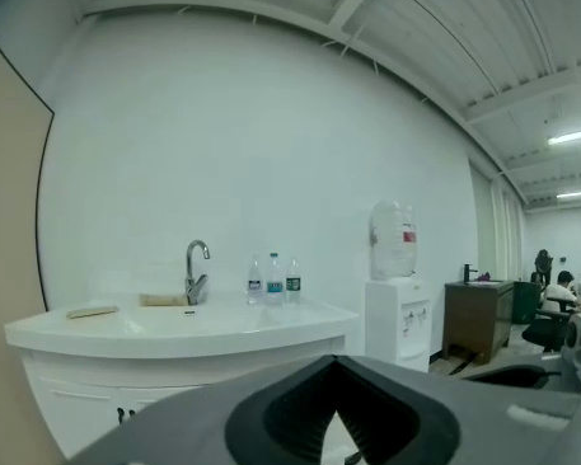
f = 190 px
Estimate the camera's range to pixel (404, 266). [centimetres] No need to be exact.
Roughly 92 centimetres.
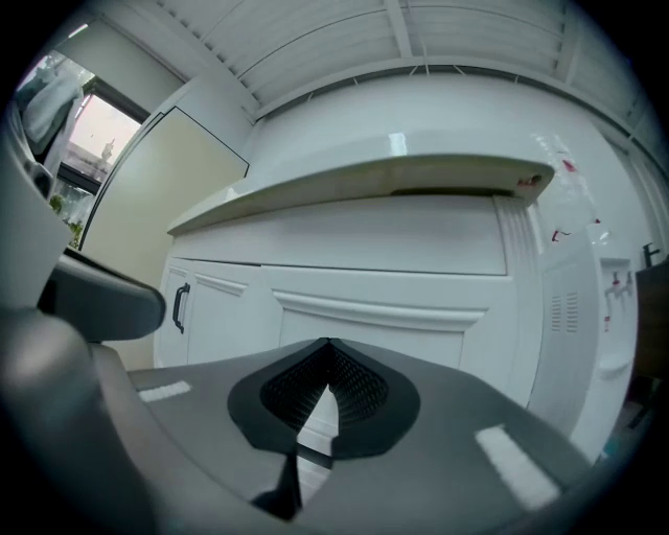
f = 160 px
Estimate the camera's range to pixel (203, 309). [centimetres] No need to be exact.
Roughly 27 centimetres.
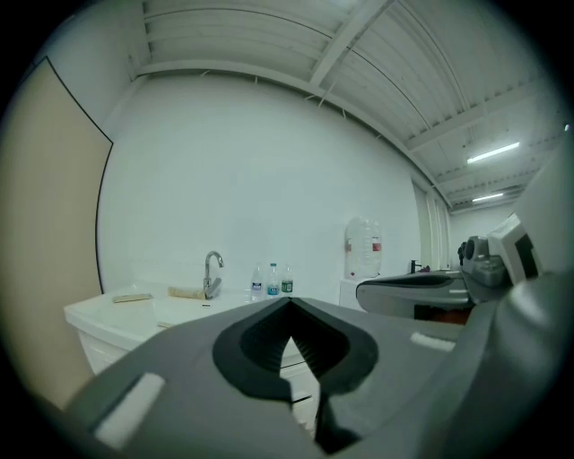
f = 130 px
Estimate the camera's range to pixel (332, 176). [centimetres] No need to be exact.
Roughly 111 centimetres.
